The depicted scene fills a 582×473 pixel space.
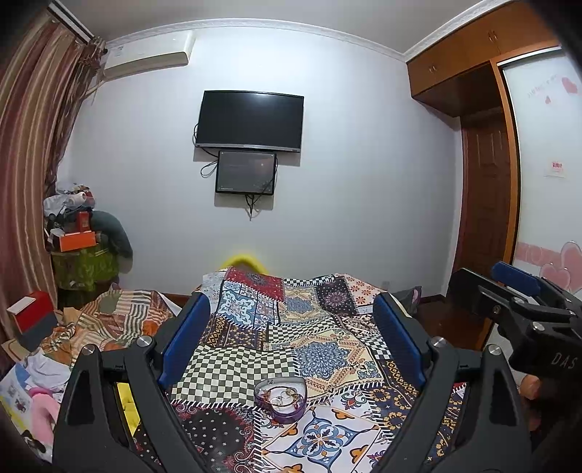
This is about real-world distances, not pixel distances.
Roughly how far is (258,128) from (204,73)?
2.238 feet

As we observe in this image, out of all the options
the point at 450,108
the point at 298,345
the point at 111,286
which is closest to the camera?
the point at 298,345

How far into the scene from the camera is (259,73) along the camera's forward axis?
1.363 metres

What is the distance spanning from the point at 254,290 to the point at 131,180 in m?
1.338

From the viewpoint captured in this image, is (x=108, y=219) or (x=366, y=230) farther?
(x=366, y=230)

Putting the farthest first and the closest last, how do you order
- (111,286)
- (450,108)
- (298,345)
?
(450,108) → (111,286) → (298,345)

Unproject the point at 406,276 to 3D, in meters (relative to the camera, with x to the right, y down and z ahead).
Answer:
(1.076, 0.394, 1.870)

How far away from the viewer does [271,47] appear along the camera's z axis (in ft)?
4.362

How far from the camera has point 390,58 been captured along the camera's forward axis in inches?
58.60

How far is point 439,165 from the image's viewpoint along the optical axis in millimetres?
1743

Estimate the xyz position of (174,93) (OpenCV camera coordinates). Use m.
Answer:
(-0.890, -1.071, 1.278)

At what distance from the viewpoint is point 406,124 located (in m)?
1.621

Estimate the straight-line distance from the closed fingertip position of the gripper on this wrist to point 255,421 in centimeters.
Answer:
32.4

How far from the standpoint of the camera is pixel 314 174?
1565 millimetres

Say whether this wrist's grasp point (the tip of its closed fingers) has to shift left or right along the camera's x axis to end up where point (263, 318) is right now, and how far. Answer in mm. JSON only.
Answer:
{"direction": "left", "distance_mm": 90}

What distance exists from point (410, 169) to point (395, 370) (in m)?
1.765

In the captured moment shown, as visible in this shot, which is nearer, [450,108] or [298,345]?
[298,345]

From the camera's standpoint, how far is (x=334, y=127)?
1529 mm

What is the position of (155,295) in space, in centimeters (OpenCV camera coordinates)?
(-65.7, 29.7, 90.7)

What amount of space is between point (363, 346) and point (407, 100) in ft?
6.831

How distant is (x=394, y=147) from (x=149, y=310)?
6.645 feet

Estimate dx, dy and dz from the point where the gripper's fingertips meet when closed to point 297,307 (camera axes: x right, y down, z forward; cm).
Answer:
(2.3, 24.4, 68.6)

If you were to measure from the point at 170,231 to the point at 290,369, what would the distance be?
1.391m

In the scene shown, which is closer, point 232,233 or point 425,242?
point 232,233

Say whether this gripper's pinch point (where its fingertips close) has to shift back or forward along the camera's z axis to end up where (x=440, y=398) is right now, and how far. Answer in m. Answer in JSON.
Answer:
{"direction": "back", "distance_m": 0.089}

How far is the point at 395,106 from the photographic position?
62.13 inches

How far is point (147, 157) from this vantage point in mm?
1327
